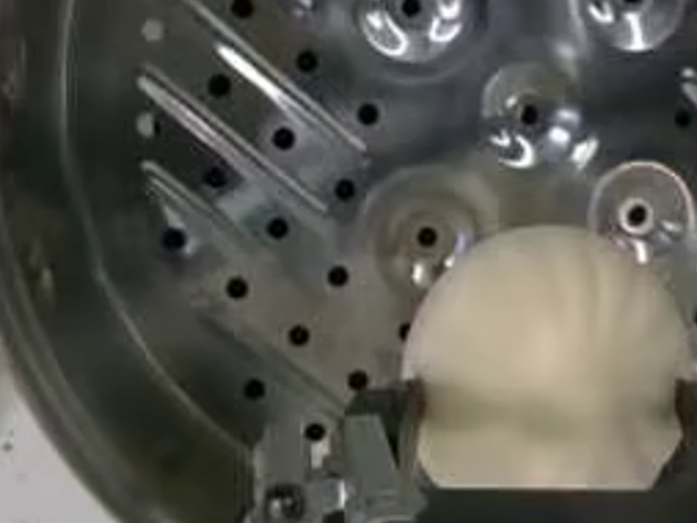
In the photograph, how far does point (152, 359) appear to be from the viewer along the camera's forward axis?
30.2 cm

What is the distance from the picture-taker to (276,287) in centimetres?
30.4

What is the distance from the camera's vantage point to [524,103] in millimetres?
289

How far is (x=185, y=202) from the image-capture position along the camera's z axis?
0.295 meters

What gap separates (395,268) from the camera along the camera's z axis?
0.303m

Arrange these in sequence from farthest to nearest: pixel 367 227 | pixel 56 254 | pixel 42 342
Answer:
pixel 367 227, pixel 56 254, pixel 42 342

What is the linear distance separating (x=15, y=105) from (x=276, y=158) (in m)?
0.082

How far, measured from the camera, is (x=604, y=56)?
285mm

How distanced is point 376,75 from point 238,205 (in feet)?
0.197

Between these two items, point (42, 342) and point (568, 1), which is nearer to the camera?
point (42, 342)

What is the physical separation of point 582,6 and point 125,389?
18.1 cm

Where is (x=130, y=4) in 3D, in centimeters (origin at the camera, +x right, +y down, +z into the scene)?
(-6.3, -7.7, 27.7)

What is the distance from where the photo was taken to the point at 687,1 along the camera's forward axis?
0.281 meters

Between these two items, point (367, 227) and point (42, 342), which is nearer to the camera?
point (42, 342)

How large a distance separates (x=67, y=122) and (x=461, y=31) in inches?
4.73

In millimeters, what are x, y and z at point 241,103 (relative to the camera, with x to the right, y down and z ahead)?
(-32, -50, 288)

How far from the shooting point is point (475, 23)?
28.1 centimetres

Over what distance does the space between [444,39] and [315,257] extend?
0.082 m

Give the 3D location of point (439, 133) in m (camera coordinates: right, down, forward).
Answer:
(0.030, -0.042, 0.291)

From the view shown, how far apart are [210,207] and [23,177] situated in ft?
0.214

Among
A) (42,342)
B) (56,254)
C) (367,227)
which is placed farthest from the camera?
(367,227)

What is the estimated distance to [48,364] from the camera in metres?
0.231
